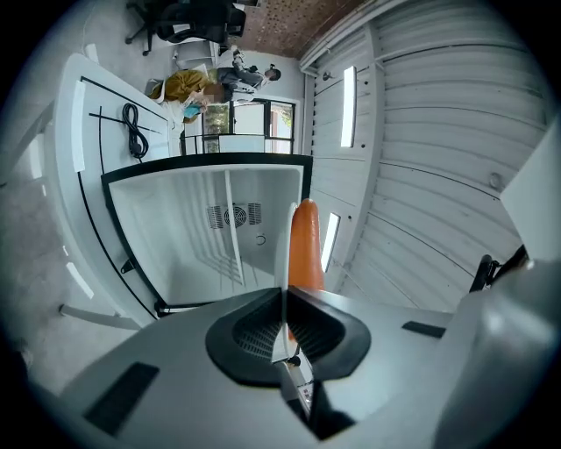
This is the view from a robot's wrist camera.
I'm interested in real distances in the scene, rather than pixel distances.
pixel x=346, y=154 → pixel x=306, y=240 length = 2.5 metres
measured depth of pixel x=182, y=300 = 0.3 metres
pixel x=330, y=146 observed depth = 2.3 metres
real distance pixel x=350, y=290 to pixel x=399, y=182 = 2.1 metres
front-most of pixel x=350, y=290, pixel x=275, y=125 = pixel x=350, y=290
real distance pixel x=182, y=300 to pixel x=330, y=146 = 3.0 metres
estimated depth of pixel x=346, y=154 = 2.0 metres
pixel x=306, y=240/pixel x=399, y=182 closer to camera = pixel x=306, y=240
